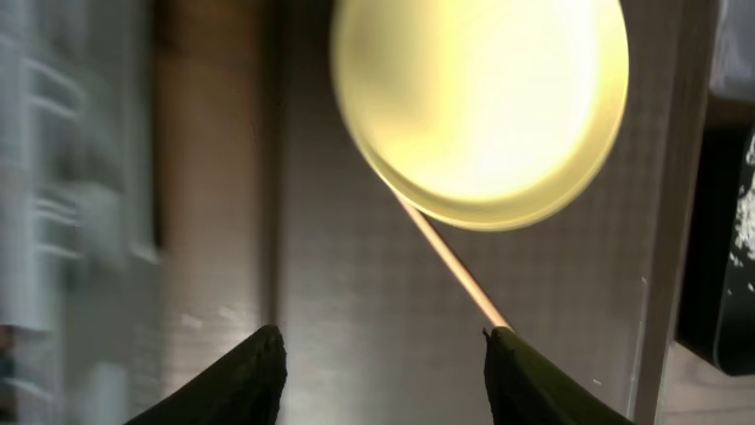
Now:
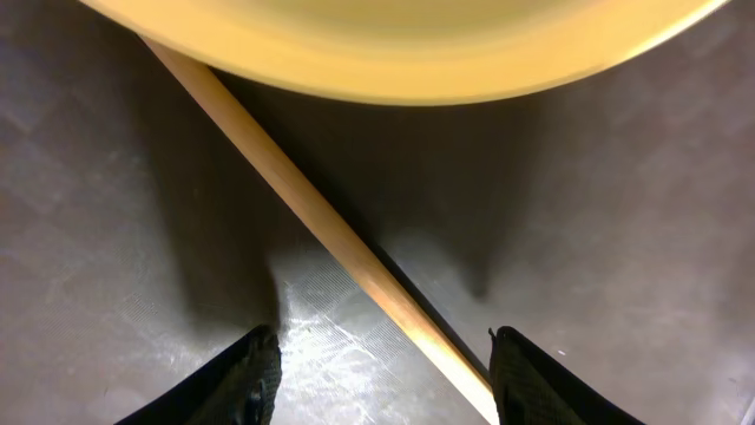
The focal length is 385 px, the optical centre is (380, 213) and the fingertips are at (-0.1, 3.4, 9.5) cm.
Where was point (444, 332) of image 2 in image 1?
[489, 299]
